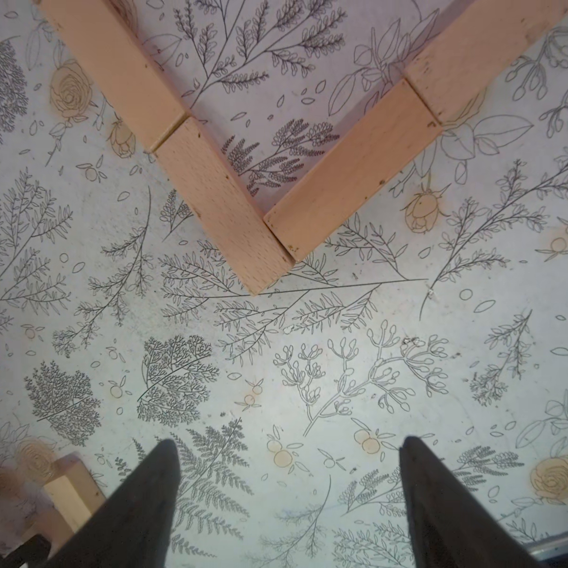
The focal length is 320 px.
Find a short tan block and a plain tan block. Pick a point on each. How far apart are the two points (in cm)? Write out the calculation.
Short tan block: at (105, 48), depth ≈ 16.4 cm
Plain tan block: at (399, 127), depth ≈ 15.0 cm
Difference across the image ≈ 15.3 cm
Depth difference = 16.4 − 15.0 = 1.4 cm
Total distance = √(difference across the image² + depth difference²) = √(15.3² + 1.4²) = 15.4 cm
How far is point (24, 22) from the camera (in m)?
0.18
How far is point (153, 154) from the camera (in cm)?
17.2
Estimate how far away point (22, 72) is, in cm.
19.0
